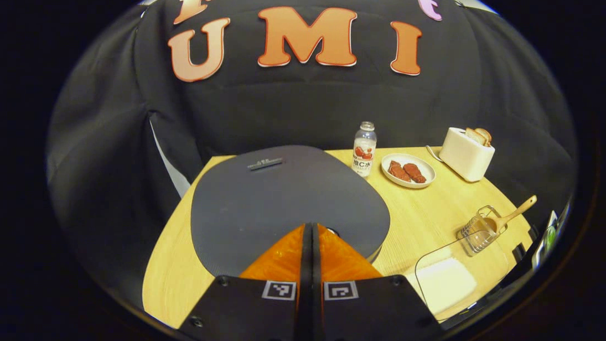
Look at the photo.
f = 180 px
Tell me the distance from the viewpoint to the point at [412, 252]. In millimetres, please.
269 millimetres

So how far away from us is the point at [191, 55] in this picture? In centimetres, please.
44.4 centimetres

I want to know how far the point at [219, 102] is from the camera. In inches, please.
23.3 inches

